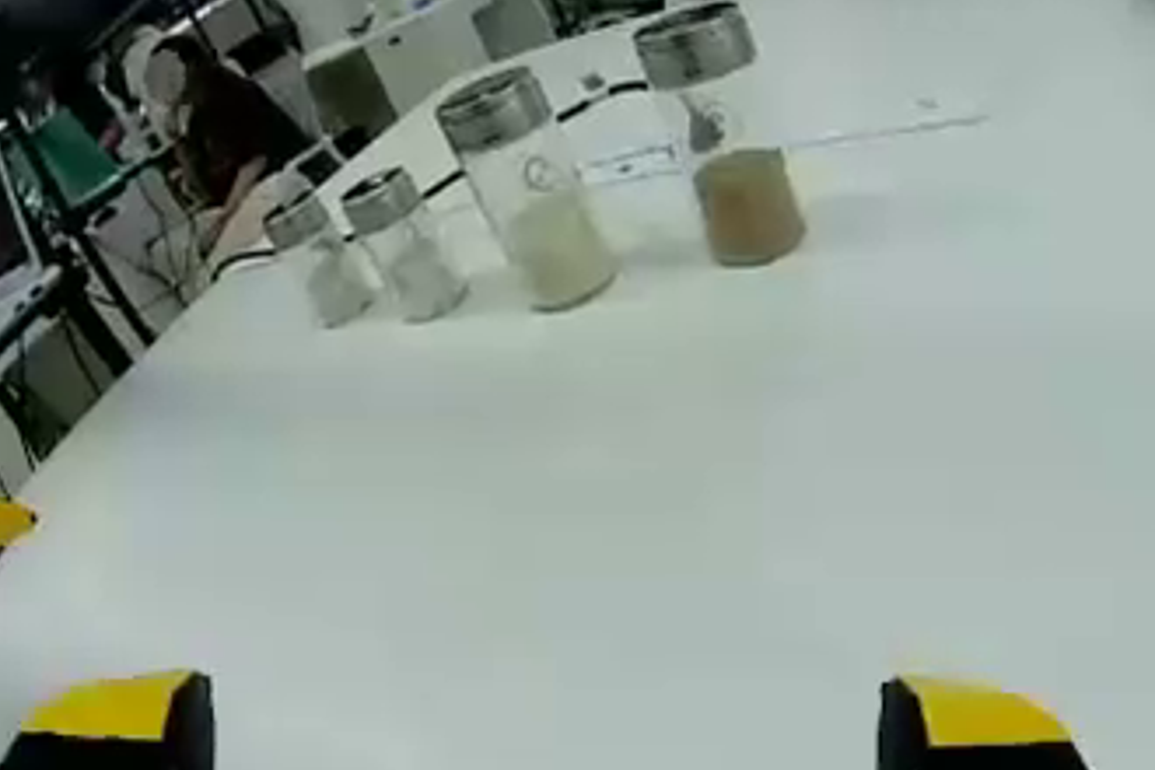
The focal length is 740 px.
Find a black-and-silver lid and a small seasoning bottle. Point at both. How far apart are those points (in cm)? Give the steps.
Black-and-silver lid: pixel (488, 113), depth ~ 33.5 cm
Small seasoning bottle: pixel (386, 215), depth ~ 40.9 cm
Offset across the image ~ 7.2 cm
Depth offset = 40.9 - 33.5 = 7.4 cm
Total distance = sqrt(offset across the image**2 + depth offset**2) = sqrt(7.2**2 + 7.4**2) = 10.3 cm
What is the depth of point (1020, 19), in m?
0.492
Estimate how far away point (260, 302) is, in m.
0.623
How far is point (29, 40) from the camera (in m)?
1.400
